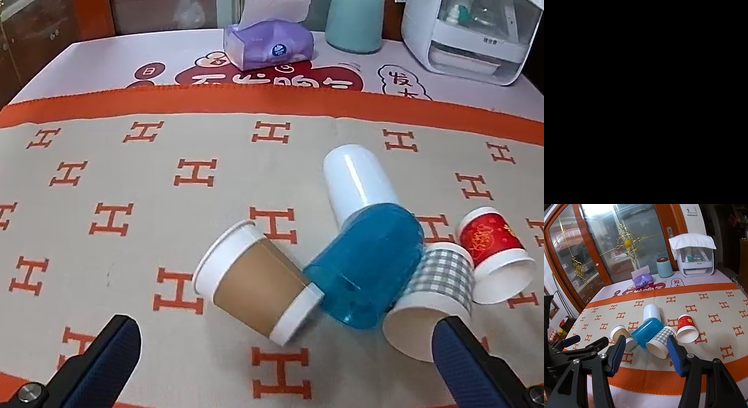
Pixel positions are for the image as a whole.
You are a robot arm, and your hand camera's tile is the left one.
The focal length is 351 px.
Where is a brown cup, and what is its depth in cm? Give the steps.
Location: (260, 290)
Opposite edges: (211, 245), (301, 327)
Size in the image = √((301 − 211)² + (327 − 245)²) = 122 px
True size ≈ 8.8 cm
Depth = focal length × true size / size in the image = 351 × 8.8 / 122 = 25.3 cm
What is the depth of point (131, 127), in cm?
44.5
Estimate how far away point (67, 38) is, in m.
1.483
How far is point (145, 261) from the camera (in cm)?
31.9
